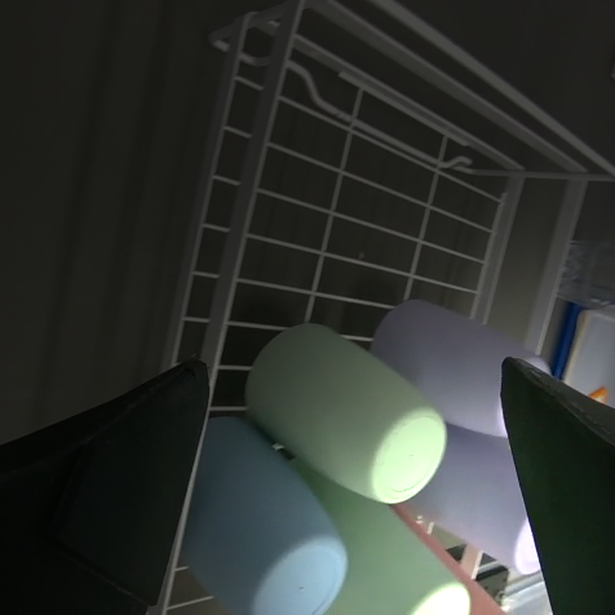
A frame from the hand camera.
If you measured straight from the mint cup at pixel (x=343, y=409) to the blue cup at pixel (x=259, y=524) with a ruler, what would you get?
66 mm.

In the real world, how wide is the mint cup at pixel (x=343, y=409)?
67 mm.

